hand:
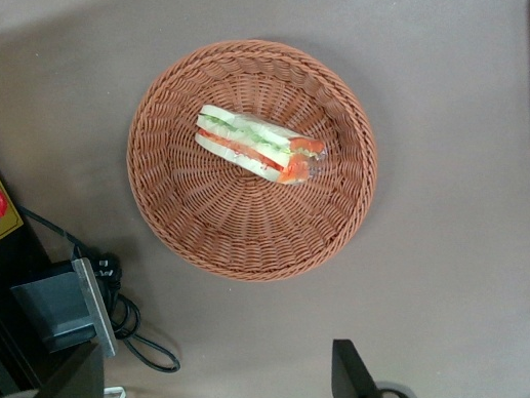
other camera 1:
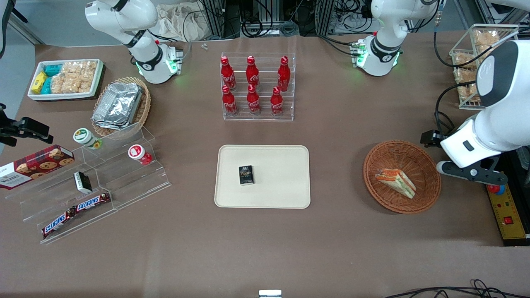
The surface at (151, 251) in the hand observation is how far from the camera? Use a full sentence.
Measured from the camera, the surface at (151, 251) in the hand observation is 56.7 cm away.

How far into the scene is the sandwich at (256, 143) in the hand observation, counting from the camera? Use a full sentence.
The sandwich at (256, 143) in the hand observation sits 41.9 cm from the camera.

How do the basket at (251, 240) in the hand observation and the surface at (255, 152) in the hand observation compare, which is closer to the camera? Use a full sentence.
Between the basket at (251, 240) in the hand observation and the surface at (255, 152) in the hand observation, the one that comes first in depth is the surface at (255, 152) in the hand observation.

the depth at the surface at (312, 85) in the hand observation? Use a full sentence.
The surface at (312, 85) in the hand observation is at a depth of 44.7 cm.

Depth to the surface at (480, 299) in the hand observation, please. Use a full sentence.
The surface at (480, 299) in the hand observation is at a depth of 56.2 cm.

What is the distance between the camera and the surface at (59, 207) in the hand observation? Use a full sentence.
The distance from the camera to the surface at (59, 207) in the hand observation is 54.9 cm.

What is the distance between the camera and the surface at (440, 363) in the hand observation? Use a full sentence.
The distance from the camera to the surface at (440, 363) in the hand observation is 60.5 cm.

